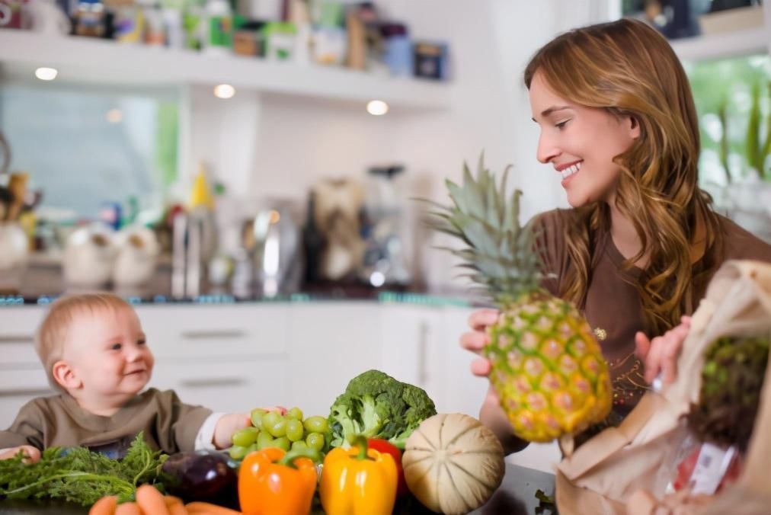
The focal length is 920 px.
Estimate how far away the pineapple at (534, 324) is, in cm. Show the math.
Opposite edges: (452, 180), (579, 434)
True size ≈ 31.3 cm
Size in pixels = √((579 − 452)² + (434 − 180)²) = 284 px
Distance from the camera = focal length × true size ÷ size in pixels = 920 × 31.3 ÷ 284 = 101.4 cm
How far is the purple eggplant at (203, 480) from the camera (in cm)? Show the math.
Opposite edges: (160, 470), (236, 482)
True size ≈ 9.9 cm
Size in pixels = √((236 − 160)² + (482 − 470)²) = 77 px
Distance from the camera = focal length × true size ÷ size in pixels = 920 × 9.9 ÷ 77 = 118.3 cm
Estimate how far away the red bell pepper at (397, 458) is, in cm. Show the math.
Opposite edges: (372, 437), (405, 494)
True size ≈ 8.7 cm
Size in pixels = √((405 − 372)² + (494 − 437)²) = 66 px
Distance from the camera = focal length × true size ÷ size in pixels = 920 × 8.7 ÷ 66 = 121.3 cm
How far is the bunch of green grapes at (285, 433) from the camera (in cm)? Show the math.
Opposite edges: (233, 435), (330, 435)
True size ≈ 13.8 cm
Size in pixels = 330 − 233 = 97 px
Distance from the camera = focal length × true size ÷ size in pixels = 920 × 13.8 ÷ 97 = 130.9 cm
